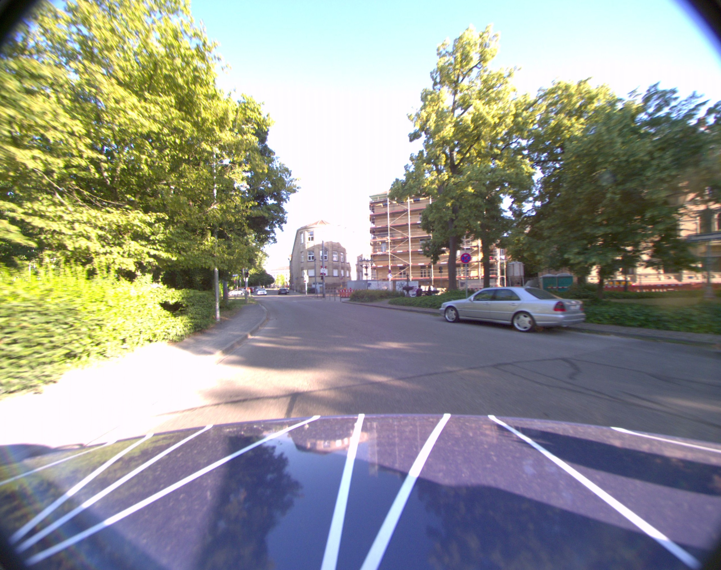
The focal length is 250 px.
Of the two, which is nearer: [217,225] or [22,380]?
[22,380]

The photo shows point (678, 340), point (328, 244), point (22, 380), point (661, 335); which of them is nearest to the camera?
point (22, 380)

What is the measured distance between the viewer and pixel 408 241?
38.5m

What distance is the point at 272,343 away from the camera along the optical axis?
7852 millimetres

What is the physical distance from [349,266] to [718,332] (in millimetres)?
63211

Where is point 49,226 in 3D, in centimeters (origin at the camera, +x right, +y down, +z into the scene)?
(-718, -141, 582)

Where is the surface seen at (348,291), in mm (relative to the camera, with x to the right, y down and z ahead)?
(-1667, 432, 31660)

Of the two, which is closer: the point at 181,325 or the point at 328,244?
the point at 181,325

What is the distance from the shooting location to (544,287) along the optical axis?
23284 mm

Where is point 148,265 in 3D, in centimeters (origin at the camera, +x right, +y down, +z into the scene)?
(-568, -60, 672)

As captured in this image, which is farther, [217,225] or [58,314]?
[217,225]

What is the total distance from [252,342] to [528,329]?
8533 mm

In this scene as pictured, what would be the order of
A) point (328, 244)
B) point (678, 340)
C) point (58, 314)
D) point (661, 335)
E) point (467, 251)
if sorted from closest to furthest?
1. point (58, 314)
2. point (678, 340)
3. point (661, 335)
4. point (467, 251)
5. point (328, 244)

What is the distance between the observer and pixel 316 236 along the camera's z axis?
5927cm

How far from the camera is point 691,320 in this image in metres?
7.01

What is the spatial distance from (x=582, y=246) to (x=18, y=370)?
45.3ft

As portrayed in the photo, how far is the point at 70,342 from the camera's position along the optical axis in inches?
165

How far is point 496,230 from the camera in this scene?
596 inches

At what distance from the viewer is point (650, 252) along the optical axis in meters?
8.31

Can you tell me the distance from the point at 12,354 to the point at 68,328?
2.34 feet

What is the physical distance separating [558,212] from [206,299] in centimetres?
1414

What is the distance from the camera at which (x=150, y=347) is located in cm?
630

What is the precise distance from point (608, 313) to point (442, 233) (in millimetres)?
10013
